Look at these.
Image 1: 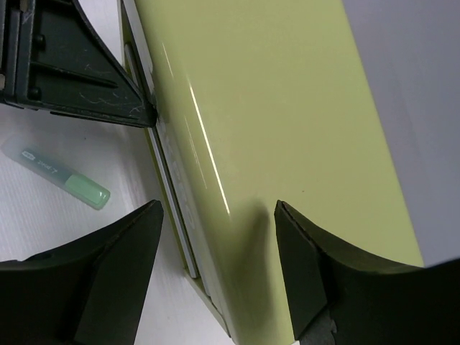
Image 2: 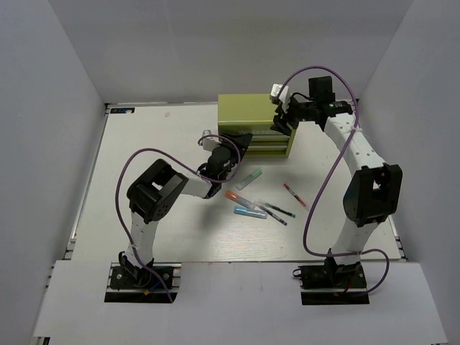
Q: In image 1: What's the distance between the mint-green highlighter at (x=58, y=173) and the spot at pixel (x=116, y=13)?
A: 213 mm
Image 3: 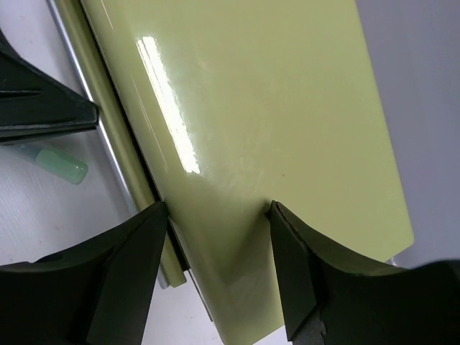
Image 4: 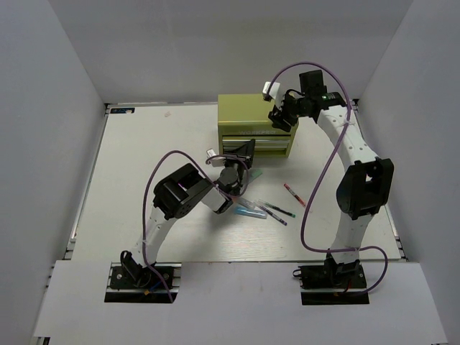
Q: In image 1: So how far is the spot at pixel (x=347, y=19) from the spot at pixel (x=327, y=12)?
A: 16 mm
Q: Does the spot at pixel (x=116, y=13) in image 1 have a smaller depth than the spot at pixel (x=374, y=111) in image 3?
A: no
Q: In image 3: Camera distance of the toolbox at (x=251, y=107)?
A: 145 mm
